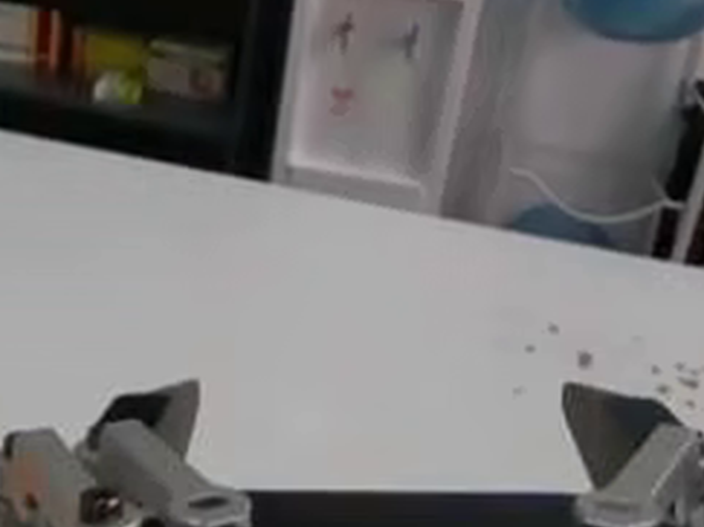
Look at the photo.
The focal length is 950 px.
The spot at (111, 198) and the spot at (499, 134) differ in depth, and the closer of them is the spot at (111, 198).
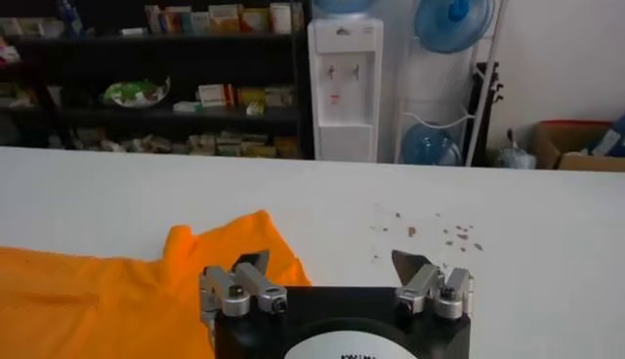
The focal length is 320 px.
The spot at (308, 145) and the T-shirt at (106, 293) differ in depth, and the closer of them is the T-shirt at (106, 293).
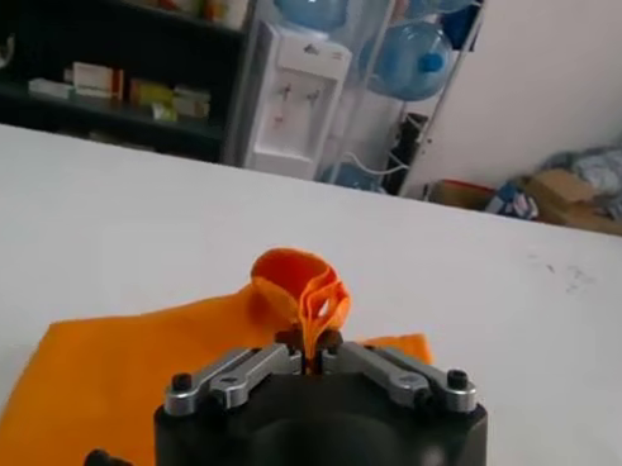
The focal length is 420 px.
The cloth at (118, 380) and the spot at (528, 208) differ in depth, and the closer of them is the cloth at (118, 380).
